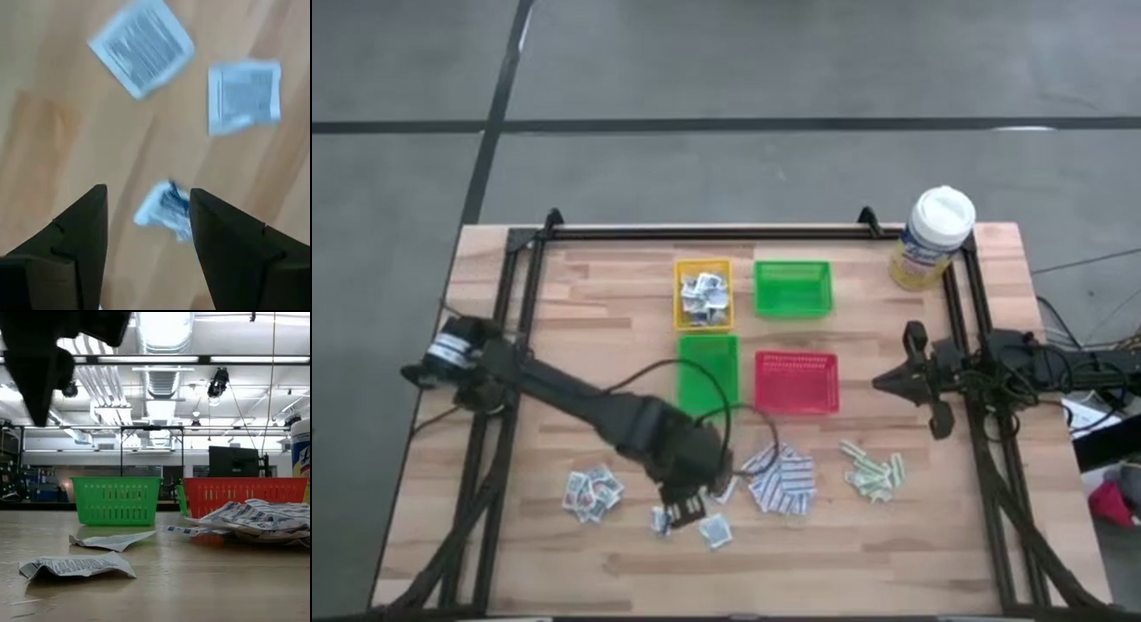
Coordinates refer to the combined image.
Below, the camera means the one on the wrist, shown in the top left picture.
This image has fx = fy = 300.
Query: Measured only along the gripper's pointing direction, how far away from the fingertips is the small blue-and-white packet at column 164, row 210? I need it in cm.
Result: 9.5
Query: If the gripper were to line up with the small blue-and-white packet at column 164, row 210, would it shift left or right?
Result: right
